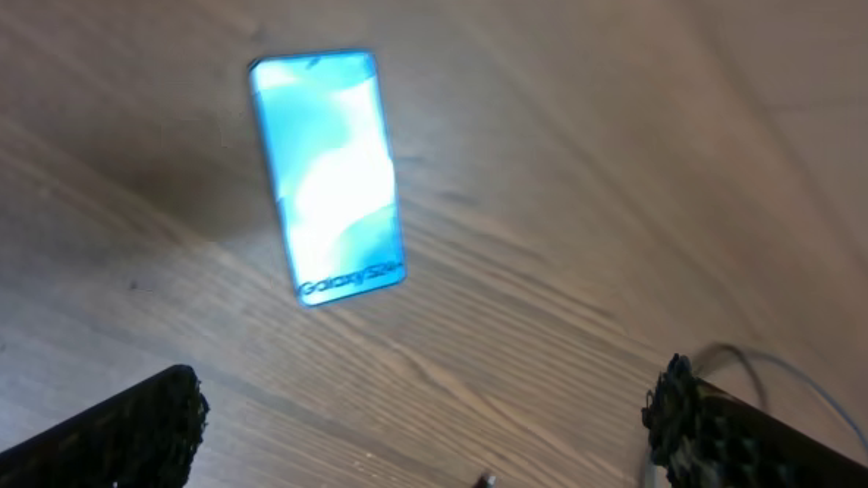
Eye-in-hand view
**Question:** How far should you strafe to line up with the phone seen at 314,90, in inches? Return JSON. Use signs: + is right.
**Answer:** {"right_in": -2.9}

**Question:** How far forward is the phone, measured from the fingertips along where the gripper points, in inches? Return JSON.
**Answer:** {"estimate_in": 8.9}

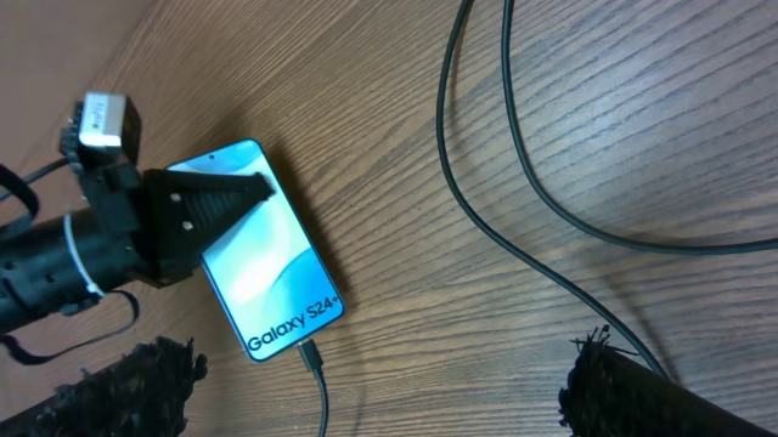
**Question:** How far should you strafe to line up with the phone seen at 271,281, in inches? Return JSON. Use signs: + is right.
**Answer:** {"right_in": -3.3}

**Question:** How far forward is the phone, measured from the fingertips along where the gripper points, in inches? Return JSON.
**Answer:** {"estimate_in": 6.7}

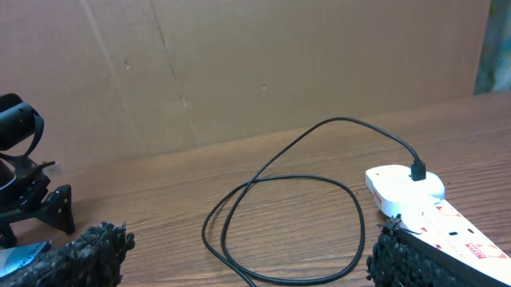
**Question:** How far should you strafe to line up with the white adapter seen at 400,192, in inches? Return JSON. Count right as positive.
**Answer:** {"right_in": 6.5}

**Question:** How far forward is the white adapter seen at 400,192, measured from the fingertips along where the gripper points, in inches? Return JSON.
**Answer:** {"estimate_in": 6.7}

